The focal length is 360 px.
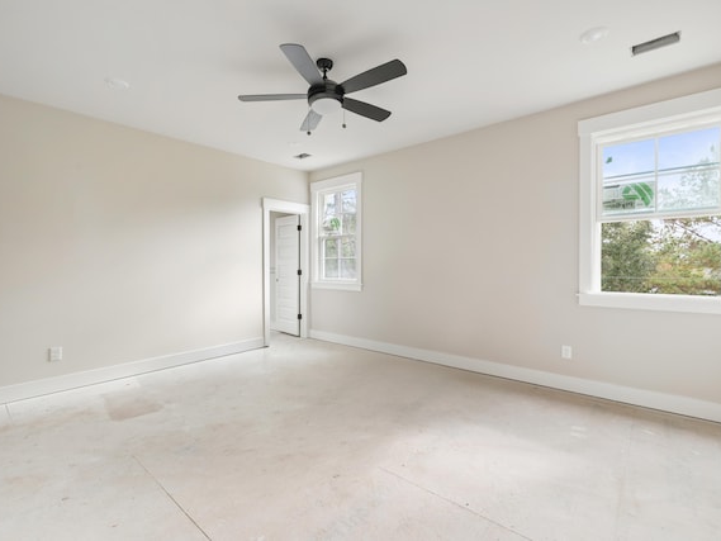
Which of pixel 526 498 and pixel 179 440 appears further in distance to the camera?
pixel 179 440

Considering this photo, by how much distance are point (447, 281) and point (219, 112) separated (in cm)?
318

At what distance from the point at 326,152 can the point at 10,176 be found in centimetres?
338

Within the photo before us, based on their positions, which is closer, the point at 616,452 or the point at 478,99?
the point at 616,452

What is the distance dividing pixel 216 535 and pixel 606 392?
3.43 m

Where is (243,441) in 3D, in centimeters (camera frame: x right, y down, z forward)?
(-85, 123, 255)

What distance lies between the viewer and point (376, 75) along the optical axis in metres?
2.40

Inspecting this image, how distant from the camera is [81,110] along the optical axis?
3.52 m

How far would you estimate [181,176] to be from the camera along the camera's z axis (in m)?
4.42

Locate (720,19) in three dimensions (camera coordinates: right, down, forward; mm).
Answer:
(2299, -1607, 2387)

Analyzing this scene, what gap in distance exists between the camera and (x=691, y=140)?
124 inches

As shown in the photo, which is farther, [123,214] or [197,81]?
[123,214]

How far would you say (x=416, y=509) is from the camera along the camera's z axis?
187 cm

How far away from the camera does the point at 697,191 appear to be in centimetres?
312

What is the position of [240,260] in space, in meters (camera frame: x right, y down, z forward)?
(-1.74, -0.15, 5.08)

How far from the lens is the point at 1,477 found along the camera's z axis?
2077 mm

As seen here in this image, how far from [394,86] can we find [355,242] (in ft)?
8.63

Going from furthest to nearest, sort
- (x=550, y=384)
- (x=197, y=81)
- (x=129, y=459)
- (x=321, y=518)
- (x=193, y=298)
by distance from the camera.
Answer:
1. (x=193, y=298)
2. (x=550, y=384)
3. (x=197, y=81)
4. (x=129, y=459)
5. (x=321, y=518)

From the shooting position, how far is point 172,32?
2.37 metres

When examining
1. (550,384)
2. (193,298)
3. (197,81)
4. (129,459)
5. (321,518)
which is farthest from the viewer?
(193,298)

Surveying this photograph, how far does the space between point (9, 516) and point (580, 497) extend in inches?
118

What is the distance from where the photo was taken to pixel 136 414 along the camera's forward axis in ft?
9.75

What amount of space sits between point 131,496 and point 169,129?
3706 mm
